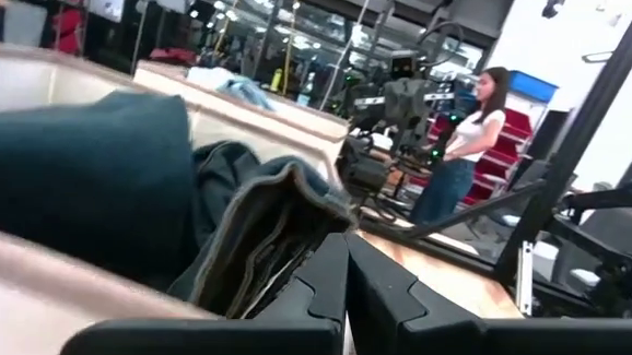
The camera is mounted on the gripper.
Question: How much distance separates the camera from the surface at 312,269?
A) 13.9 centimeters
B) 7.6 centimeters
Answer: B) 7.6 centimeters

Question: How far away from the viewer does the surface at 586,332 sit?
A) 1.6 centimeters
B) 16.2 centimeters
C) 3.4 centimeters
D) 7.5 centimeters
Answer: C) 3.4 centimeters

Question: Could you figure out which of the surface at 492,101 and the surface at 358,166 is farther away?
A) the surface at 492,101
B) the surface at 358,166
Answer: A) the surface at 492,101

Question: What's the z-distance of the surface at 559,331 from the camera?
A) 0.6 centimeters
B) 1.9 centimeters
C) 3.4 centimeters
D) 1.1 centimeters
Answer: C) 3.4 centimeters

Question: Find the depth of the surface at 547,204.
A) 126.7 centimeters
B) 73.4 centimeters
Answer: B) 73.4 centimeters

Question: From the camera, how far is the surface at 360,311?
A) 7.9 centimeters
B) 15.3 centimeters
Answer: A) 7.9 centimeters

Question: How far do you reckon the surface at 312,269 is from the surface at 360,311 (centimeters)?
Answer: 1.5 centimeters

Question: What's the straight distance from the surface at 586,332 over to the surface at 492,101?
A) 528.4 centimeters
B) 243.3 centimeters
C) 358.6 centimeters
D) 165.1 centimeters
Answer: B) 243.3 centimeters

